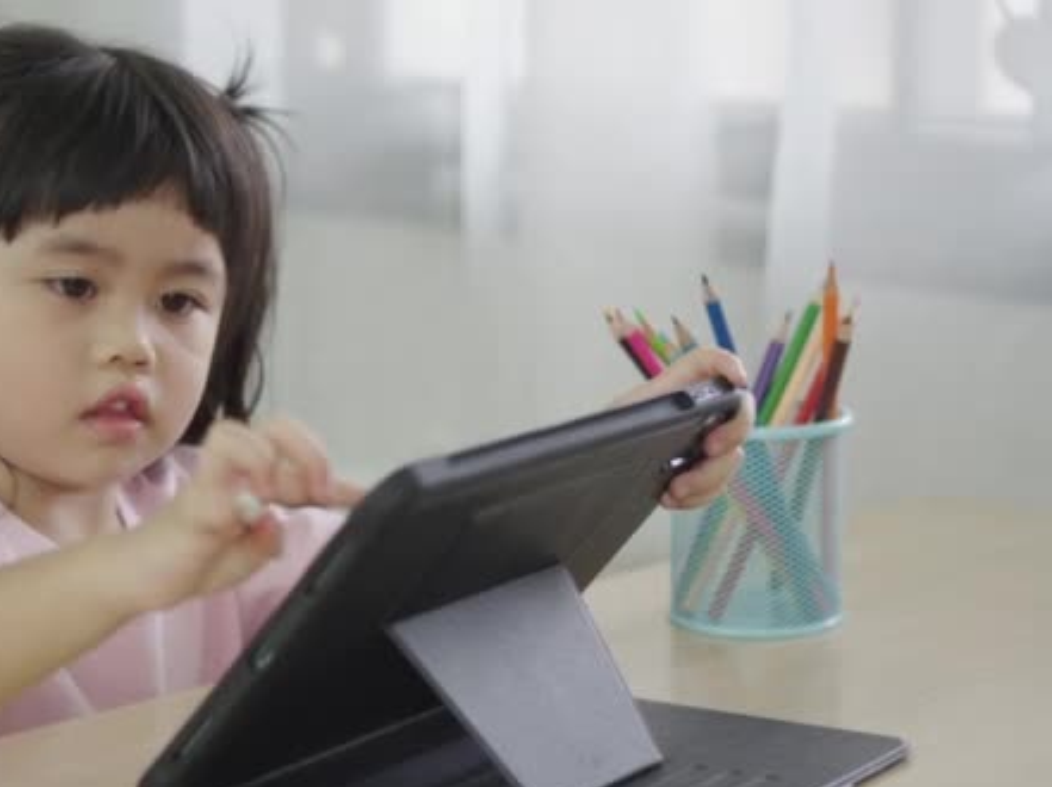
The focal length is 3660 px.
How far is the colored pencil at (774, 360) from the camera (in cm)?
149.3
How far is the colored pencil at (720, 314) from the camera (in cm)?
148.6
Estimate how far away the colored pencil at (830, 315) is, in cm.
147.8
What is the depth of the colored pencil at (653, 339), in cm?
150.0
